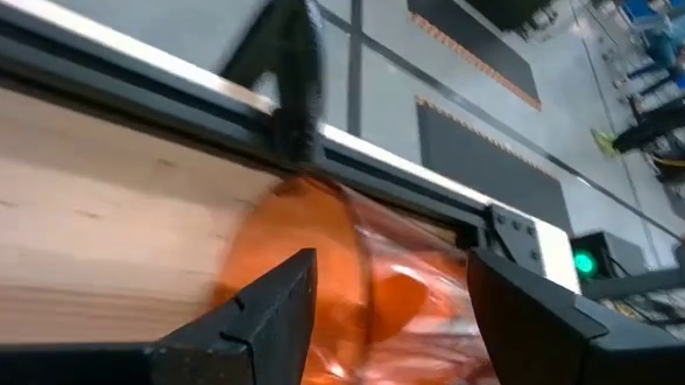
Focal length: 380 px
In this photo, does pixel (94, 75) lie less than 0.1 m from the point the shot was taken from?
no

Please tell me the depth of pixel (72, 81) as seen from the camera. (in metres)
0.14 m

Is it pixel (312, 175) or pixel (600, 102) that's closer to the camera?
pixel (312, 175)

